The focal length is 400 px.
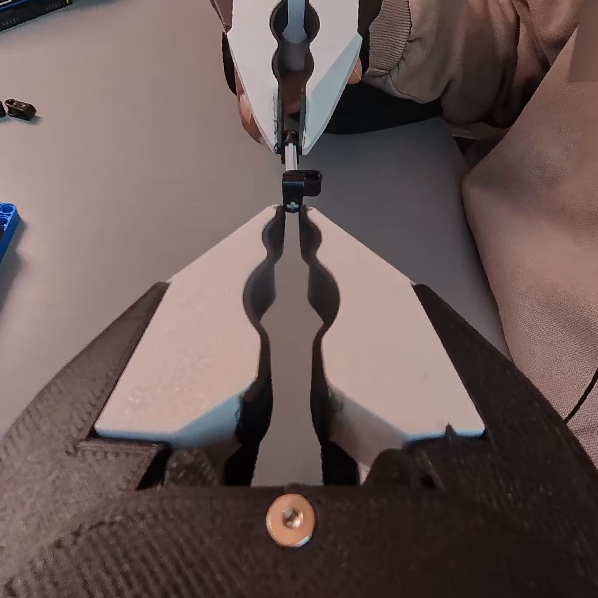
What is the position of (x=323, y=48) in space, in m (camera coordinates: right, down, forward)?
(0.011, -0.116, 0.169)

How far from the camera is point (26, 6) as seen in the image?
283 millimetres

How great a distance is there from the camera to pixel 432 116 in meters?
0.361

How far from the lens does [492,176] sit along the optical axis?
28.2 cm

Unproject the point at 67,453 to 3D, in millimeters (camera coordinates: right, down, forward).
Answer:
(-35, 23, 64)

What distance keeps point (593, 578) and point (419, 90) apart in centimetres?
34.4

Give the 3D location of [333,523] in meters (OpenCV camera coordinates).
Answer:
(0.004, 0.027, 0.054)

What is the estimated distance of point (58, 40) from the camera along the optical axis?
0.283m

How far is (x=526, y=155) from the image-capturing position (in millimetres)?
259

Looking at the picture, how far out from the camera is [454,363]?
7.9 centimetres

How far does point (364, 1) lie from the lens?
177 millimetres

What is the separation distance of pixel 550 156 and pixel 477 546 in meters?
0.261

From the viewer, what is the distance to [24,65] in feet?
0.849

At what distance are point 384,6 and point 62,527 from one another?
33.4 centimetres

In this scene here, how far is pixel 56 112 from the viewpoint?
24.3cm
